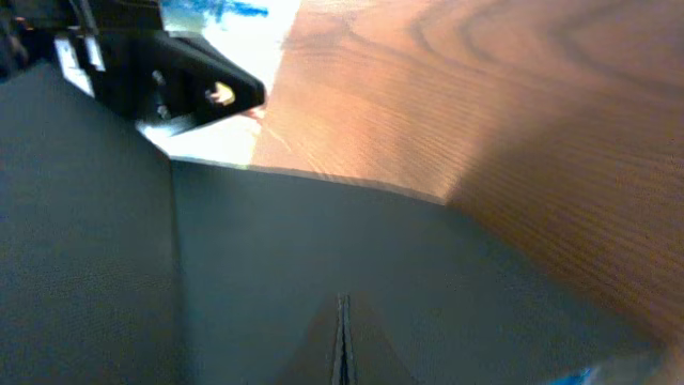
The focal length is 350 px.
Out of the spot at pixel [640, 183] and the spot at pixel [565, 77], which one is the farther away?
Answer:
the spot at pixel [565, 77]
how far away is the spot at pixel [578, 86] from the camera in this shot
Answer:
around 0.269 metres
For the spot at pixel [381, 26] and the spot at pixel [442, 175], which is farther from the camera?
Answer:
the spot at pixel [381, 26]
